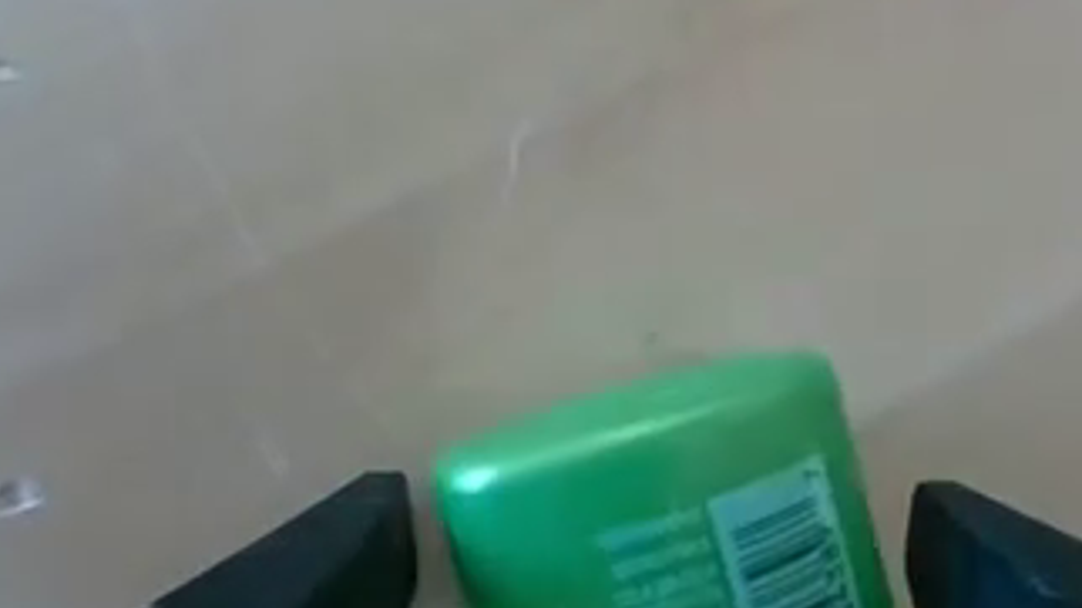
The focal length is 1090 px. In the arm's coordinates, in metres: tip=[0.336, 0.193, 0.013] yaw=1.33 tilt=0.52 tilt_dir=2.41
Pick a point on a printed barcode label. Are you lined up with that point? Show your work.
Printed barcode label: pixel (777, 532)
Where the gripper would land: (658, 544)
Error right in the image ≈ 0.000 m
Error up in the image ≈ 0.002 m
Image right, in the arm's axes = (cos(yaw), sin(yaw)) = (cos(1.33), sin(1.33)) = (0.238, 0.971)
Image up, in the arm's axes = (-sin(yaw), cos(yaw)) = (-0.971, 0.238)
Move = error right × image right + error up × image up = 0.000 × (0.238, 0.971) + 0.002 × (-0.971, 0.238) = (-0.002, 0.000) m
New position = tip + move = (0.336, 0.193) + (-0.002, 0.000) = (0.334, 0.193) m
Distance to move = √((-0.002)² + 0.000²) = 0.002 m
Lined up (within 0.02 m)? 0.002 < 0.02, so yes
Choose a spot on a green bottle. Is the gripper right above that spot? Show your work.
Green bottle: pixel (660, 525)
Where the gripper would land: (658, 544)
Error right in the image ≈ -0.009 m
Error up in the image ≈ 0.003 m
Image right, in the arm's axes = (cos(yaw), sin(yaw)) = (cos(1.33), sin(1.33)) = (0.238, 0.971)
Image up, in the arm's axes = (-sin(yaw), cos(yaw)) = (-0.971, 0.238)
Move = error right × image right + error up × image up = -0.009 × (0.238, 0.971) + 0.003 × (-0.971, 0.238) = (-0.005, -0.008) m
New position = tip + move = (0.336, 0.193) + (-0.005, -0.008) = (0.331, 0.185) m
Distance to move = √((-0.005)² + (-0.008)²) = 0.009 m
Lined up (within 0.02 m)? 0.009 < 0.02, so yes
